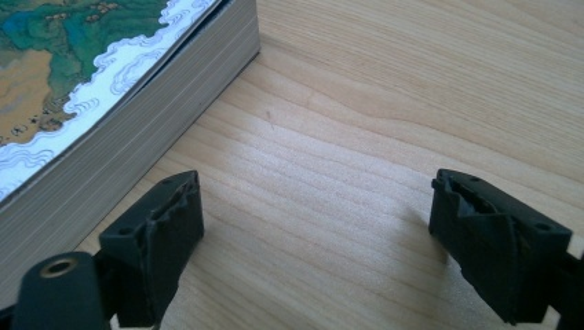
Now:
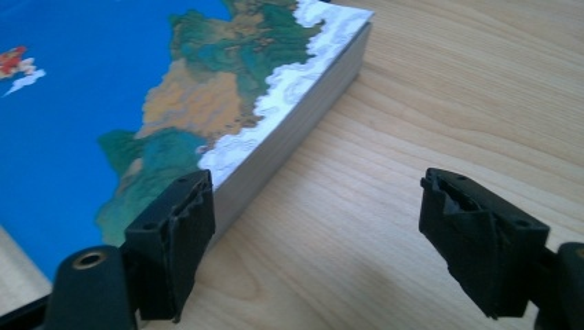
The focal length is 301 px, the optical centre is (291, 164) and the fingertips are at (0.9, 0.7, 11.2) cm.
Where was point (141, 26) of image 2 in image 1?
out of view
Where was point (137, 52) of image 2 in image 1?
out of view
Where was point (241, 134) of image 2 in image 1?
[33, 141]
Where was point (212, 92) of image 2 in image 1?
[11, 80]
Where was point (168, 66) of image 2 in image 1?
out of view
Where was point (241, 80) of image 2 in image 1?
[58, 61]
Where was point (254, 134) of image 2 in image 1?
[51, 141]
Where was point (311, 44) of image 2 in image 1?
[168, 10]
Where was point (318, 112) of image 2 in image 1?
[189, 103]
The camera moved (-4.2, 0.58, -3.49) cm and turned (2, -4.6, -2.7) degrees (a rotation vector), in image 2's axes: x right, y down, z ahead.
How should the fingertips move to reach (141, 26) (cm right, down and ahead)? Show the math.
Same point in image 1: out of view, so can't triangulate
Estimated depth ≈ 15.8 cm
Right of the camera ≈ -8.0 cm
Down from the camera ≈ -7.4 cm
From the fingertips = (right, down, depth) − fingertips = (-8.0, -7.4, 15.8) − (0.9, 0.7, 11.2) = (-8.9, -8.1, 4.6) cm
Would the fingertips close on that exact spot? no
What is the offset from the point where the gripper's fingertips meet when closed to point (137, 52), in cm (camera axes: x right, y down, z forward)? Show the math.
Same point in image 1: out of view, so can't triangulate
Estimated depth ≈ 14.8 cm
Right of the camera ≈ -7.7 cm
Down from the camera ≈ -5.6 cm
From the fingertips = (right, down, depth) − fingertips = (-7.7, -5.6, 14.8) − (0.9, 0.7, 11.2) = (-8.6, -6.3, 3.6) cm
Would the fingertips close on that exact spot? no
